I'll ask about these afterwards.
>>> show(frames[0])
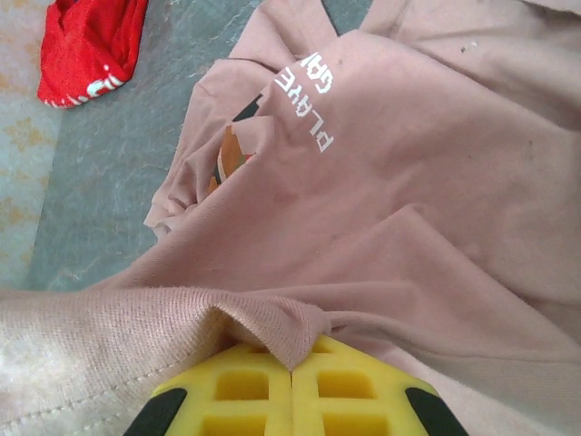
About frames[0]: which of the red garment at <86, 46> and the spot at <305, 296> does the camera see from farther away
red garment at <86, 46>

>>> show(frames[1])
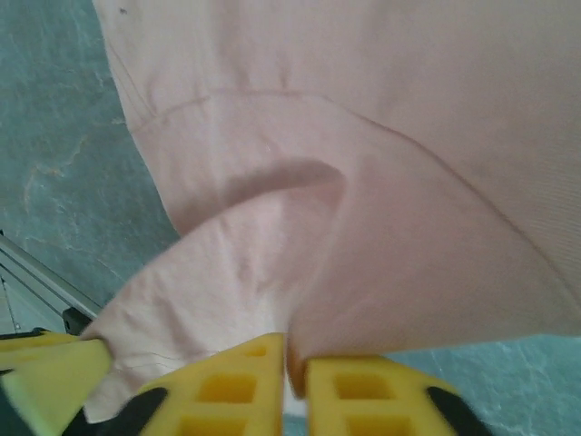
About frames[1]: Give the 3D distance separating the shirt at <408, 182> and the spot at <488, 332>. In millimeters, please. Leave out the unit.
55

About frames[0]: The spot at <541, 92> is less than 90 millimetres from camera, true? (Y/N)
N.

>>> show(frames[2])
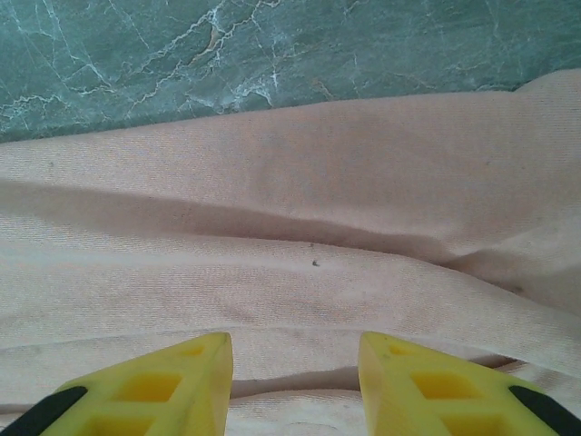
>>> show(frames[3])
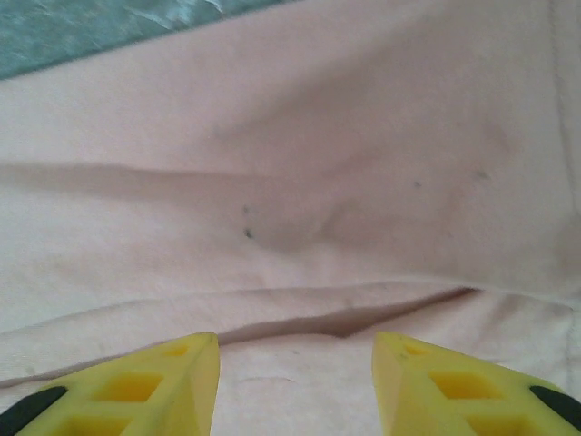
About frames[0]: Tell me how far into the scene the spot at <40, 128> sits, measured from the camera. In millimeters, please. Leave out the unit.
622

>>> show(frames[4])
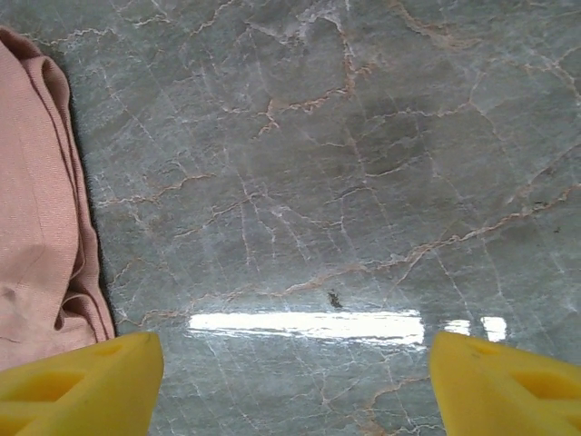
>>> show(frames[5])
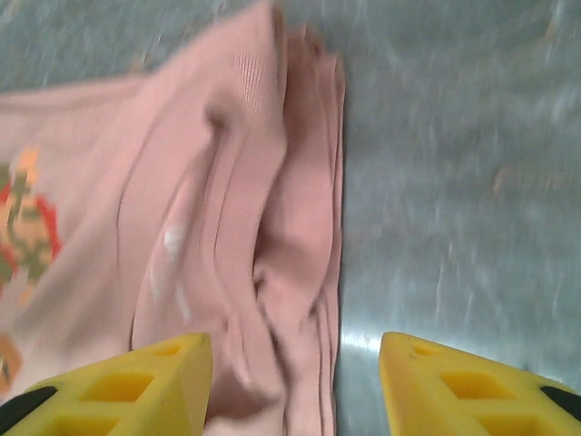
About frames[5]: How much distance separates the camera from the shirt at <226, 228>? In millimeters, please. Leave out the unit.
156

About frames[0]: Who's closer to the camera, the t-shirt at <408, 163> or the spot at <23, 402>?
spot at <23, 402>

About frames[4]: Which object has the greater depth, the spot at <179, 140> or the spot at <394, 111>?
spot at <179, 140>

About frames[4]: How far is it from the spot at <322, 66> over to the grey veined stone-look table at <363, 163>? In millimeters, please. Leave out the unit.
37

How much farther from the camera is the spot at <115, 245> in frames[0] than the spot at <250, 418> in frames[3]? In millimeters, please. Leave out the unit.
267

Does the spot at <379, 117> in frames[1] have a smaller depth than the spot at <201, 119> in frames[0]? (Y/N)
Y.

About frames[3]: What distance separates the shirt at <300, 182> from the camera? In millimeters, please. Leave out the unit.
130

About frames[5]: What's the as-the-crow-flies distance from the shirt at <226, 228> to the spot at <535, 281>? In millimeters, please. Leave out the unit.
124

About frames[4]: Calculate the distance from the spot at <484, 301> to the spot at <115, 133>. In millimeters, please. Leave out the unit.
159

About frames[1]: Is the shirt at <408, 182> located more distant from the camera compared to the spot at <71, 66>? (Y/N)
N.

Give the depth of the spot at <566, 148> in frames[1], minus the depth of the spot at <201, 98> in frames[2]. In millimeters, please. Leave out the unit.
-39

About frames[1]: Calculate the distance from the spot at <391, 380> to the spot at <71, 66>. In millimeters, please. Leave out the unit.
278

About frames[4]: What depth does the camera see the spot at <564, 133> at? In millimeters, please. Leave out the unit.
110

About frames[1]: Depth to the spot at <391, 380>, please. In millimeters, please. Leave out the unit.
66

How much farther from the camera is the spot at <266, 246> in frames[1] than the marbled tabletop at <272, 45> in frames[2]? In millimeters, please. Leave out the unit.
22

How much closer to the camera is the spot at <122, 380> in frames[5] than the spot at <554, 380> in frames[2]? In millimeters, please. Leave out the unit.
68

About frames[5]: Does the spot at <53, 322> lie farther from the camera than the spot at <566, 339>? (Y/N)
Y.

